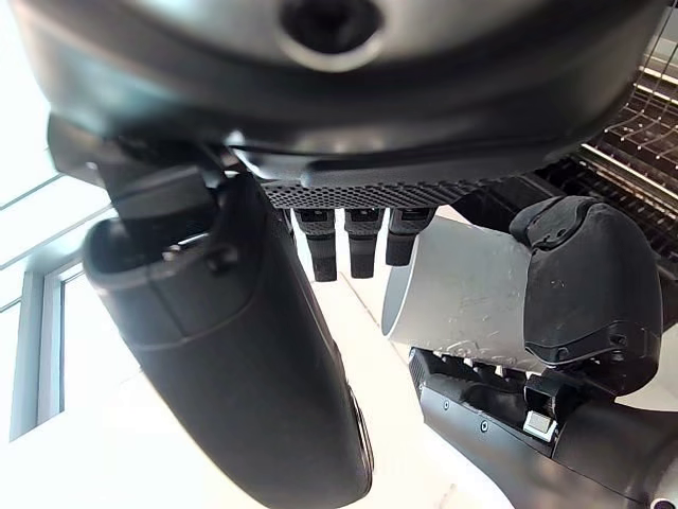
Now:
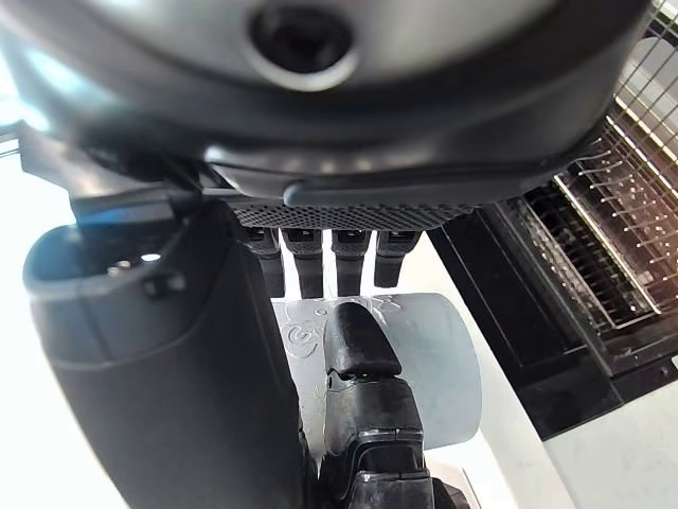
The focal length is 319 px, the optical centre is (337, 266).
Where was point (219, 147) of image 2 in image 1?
moved
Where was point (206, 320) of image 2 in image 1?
on the gripper
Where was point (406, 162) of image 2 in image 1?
moved
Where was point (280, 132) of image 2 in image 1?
moved
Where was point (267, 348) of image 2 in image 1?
on the gripper
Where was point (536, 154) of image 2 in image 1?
on the gripper
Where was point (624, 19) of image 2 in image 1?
on the gripper
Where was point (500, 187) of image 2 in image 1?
on the gripper
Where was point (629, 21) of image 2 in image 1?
on the gripper
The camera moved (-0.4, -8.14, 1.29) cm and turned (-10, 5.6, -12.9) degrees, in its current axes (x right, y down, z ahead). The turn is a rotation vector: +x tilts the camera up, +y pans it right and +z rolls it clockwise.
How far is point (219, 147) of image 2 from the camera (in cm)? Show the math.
In image 1: it moved, so can't triangulate
Depth by eye ≈ 5.2 cm
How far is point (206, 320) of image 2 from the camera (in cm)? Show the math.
In image 1: it moves with the camera, so can't triangulate
Depth by eye ≈ 5.3 cm
